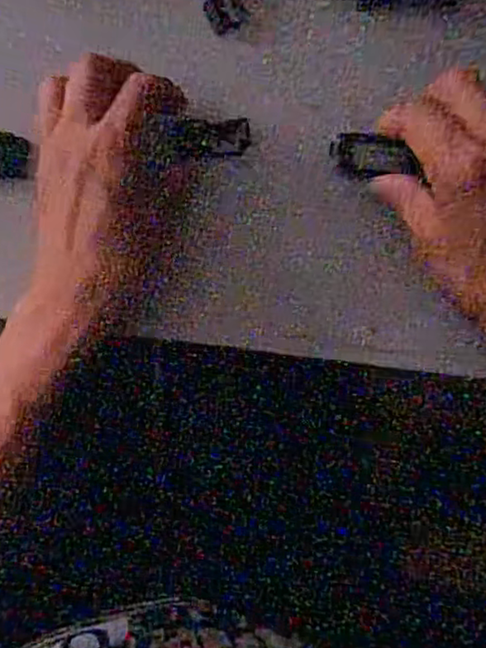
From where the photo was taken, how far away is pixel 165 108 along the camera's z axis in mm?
340

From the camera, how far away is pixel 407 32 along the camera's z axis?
376 millimetres

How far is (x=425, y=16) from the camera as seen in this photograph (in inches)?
14.74

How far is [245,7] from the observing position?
1.248 feet

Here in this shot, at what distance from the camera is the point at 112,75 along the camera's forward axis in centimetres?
32.0

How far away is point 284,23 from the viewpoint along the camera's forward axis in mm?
381
